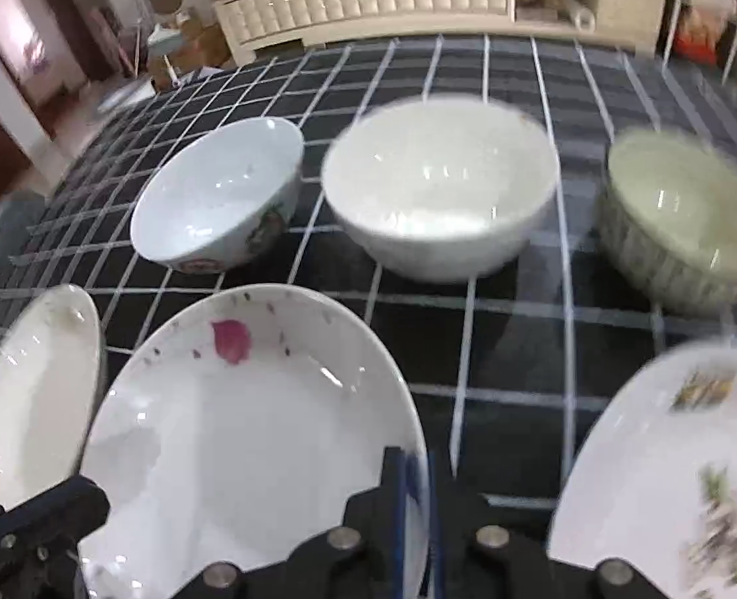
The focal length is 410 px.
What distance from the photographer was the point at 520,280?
0.632ft

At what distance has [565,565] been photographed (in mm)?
61

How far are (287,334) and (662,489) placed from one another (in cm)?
17.3

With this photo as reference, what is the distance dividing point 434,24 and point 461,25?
0.098 m

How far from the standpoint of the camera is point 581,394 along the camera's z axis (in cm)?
15.5

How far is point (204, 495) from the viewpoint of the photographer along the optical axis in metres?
0.160

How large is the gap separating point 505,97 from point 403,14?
1293 millimetres

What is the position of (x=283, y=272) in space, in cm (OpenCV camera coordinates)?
(-4.9, -1.6, 22.7)

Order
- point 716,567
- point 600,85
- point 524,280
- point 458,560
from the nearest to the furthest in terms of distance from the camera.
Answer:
point 458,560 → point 716,567 → point 524,280 → point 600,85

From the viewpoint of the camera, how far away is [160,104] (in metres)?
0.447

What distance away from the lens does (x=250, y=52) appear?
4.665ft

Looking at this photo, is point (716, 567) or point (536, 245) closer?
point (716, 567)

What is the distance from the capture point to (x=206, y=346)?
18.0 cm

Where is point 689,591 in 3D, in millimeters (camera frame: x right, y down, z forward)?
(128, 114, 90)

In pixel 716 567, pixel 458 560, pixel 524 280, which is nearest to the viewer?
pixel 458 560

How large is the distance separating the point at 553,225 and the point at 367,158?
0.108 metres

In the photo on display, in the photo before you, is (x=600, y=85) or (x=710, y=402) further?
(x=600, y=85)

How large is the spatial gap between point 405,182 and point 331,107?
0.156m

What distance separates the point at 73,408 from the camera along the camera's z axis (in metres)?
0.205

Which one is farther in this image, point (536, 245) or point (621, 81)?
point (621, 81)

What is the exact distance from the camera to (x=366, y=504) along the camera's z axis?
0.088 meters

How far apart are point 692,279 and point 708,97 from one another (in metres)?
0.331

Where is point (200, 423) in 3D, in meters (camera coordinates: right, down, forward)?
(-0.082, 0.056, 0.174)
